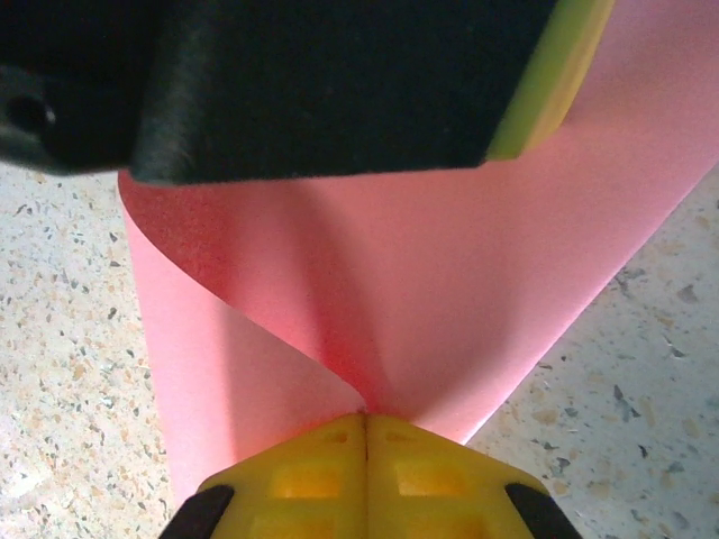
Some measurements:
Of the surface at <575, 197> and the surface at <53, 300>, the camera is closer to the surface at <575, 197>.
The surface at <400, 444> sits 7.6 centimeters from the camera.
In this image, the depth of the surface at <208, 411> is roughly 11.4 centimeters.
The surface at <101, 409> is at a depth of 13.1 centimeters.
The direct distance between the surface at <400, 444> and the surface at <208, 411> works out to 6.0 centimeters.
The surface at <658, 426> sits 7.9 centimeters from the camera.
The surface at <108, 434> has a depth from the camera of 13.1 centimeters.
